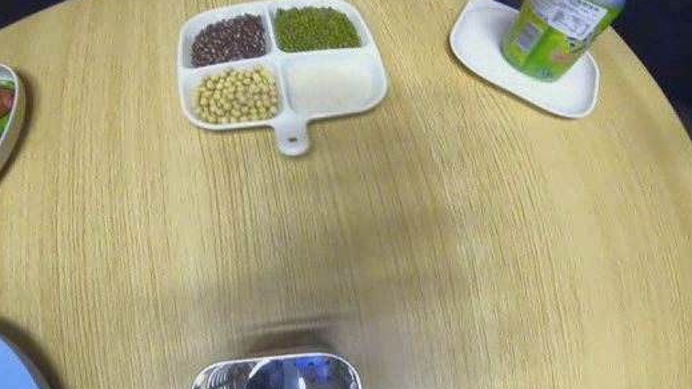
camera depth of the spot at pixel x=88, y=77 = 35.4 cm
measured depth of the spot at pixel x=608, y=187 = 31.2 cm
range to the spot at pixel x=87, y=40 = 37.8 cm
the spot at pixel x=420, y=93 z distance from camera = 33.6 cm
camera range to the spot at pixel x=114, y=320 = 26.3 cm
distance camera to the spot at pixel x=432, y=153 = 31.5 cm
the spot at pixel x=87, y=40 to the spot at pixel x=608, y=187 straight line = 50.0 cm
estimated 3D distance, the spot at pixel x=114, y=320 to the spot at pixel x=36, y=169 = 17.7 cm
